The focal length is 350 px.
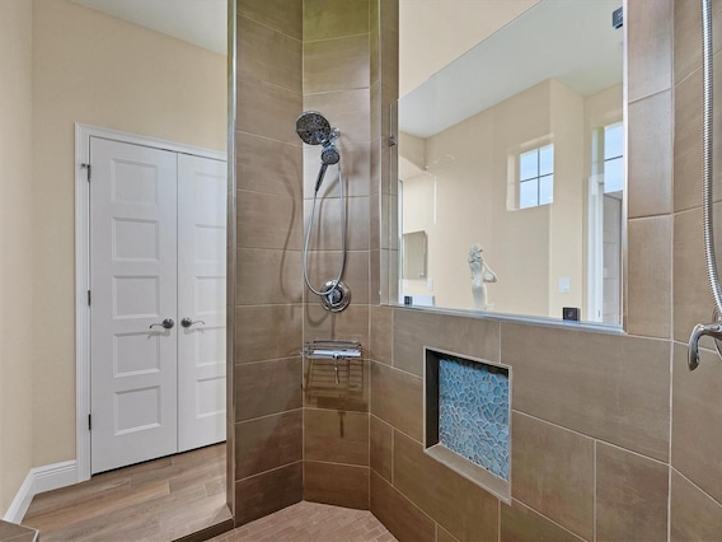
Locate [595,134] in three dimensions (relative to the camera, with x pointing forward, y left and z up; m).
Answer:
(2.06, -1.42, 0.82)

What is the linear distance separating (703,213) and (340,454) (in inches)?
71.3

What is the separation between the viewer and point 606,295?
1.12m

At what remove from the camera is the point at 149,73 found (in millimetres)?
2398

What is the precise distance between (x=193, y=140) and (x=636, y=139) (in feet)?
8.60

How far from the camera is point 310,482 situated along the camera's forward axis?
1914mm

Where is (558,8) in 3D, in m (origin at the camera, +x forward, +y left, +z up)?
(1.85, -1.07, 1.41)

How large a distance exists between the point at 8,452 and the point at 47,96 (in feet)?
6.40

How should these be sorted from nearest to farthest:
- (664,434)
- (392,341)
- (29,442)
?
(664,434), (392,341), (29,442)

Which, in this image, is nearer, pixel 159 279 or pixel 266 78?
pixel 266 78

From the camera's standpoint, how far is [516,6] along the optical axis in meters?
2.02

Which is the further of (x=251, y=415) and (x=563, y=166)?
(x=563, y=166)

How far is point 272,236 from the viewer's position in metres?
1.85

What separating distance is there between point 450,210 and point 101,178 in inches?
92.8

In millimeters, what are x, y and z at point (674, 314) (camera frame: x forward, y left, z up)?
(793, -732, -103)

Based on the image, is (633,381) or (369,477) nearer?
(633,381)

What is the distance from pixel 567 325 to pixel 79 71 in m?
2.96

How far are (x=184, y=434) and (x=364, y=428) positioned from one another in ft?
4.80

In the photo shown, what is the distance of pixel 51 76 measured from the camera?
2102mm

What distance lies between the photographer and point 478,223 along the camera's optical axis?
258 cm

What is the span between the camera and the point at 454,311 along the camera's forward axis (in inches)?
58.0

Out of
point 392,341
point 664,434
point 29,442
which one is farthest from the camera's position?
point 29,442

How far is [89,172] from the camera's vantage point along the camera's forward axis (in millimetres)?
2206
